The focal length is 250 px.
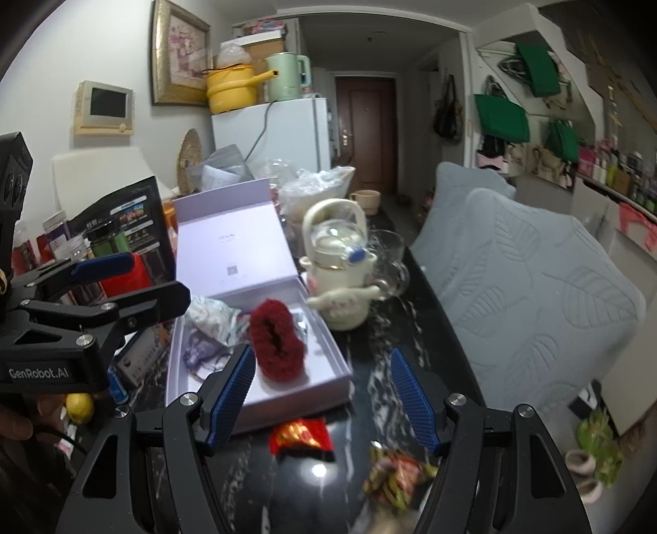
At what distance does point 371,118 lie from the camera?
3183 mm

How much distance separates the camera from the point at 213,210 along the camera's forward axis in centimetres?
51.2

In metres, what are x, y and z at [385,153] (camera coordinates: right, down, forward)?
(0.966, -1.968, 3.469)

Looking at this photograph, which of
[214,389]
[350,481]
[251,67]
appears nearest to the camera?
[214,389]

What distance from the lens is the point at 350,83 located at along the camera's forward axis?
288.2 cm

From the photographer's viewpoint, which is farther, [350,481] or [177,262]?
[177,262]

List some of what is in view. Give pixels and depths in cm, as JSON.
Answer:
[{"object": "box", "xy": [304, 394], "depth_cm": 25.8}, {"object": "blurred striped wrapper", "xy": [394, 477], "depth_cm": 15.9}, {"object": "scrunchie", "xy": [277, 343], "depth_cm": 31.1}, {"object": "red packet", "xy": [302, 440], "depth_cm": 22.4}]

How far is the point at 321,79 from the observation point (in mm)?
2766

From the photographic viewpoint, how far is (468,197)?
45.8cm

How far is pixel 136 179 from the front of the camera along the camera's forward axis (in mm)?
537

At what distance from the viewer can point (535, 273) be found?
32.2cm

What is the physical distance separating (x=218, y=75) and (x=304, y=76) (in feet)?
1.284

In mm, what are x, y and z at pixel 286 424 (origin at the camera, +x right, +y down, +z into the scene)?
(-40, 157, 243)

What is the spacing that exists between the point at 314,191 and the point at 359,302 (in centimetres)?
28.6

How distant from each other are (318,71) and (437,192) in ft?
10.502

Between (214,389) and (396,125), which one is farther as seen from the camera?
(396,125)

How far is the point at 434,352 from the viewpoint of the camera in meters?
0.347

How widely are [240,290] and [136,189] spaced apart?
1.024 feet
